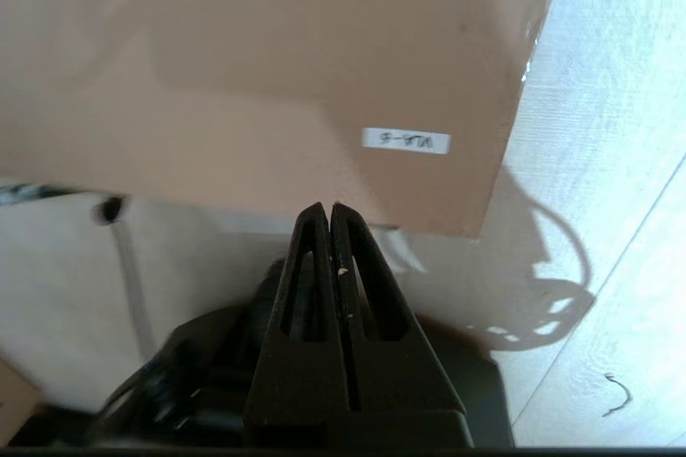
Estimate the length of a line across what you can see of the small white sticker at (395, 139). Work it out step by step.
True size ≈ 4.5 cm
Edge pixels: (362, 136), (450, 145)
Size in pixels = √((450 − 362)² + (145 − 136)²) = 88 px
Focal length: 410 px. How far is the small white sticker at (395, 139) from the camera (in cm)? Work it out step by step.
Depth = focal length × true size / size in pixels = 410 × 4.5 / 88 = 21.0 cm
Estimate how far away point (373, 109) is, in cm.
20.6
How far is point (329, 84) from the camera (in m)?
0.20
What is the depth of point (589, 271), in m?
0.42
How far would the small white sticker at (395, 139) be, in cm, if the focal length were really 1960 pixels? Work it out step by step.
Depth = focal length × true size / size in pixels = 1960 × 4.5 / 88 = 100.2 cm
